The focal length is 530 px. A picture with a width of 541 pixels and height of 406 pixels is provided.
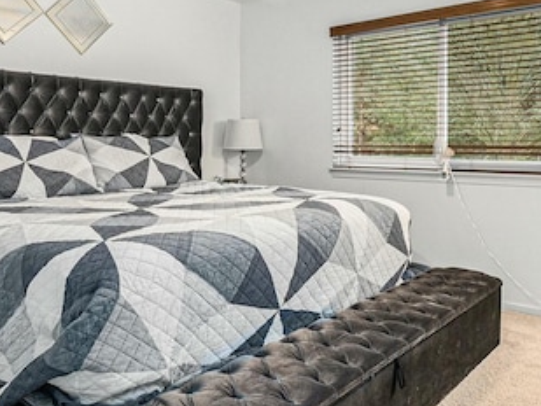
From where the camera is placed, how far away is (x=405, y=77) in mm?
3918

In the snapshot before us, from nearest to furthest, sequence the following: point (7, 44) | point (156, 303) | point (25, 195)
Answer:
point (156, 303), point (25, 195), point (7, 44)

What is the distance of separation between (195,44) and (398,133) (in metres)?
1.88

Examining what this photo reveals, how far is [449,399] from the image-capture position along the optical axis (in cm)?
233

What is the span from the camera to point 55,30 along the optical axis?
3592 millimetres

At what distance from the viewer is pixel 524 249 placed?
11.2 ft

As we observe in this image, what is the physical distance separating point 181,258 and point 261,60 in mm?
3442

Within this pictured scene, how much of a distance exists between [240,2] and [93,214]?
329cm

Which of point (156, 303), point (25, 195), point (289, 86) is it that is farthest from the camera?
point (289, 86)

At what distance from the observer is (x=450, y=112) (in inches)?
147

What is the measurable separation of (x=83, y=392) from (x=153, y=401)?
178 millimetres

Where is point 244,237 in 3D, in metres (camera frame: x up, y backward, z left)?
(-0.11, -1.85, 0.09)

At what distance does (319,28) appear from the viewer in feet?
14.1

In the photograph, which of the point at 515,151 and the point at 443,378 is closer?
the point at 443,378

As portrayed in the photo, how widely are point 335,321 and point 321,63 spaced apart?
2.81 metres

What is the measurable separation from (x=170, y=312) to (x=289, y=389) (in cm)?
39

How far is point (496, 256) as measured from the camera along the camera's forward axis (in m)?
3.54

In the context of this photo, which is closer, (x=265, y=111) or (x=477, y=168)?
(x=477, y=168)

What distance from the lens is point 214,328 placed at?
1677 mm

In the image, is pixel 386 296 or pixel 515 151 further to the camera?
pixel 515 151

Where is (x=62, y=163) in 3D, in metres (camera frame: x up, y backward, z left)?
(0.23, -3.04, 1.16)

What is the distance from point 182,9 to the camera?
4354 mm

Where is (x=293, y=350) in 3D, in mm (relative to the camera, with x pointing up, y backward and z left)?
(-463, -1743, -76)
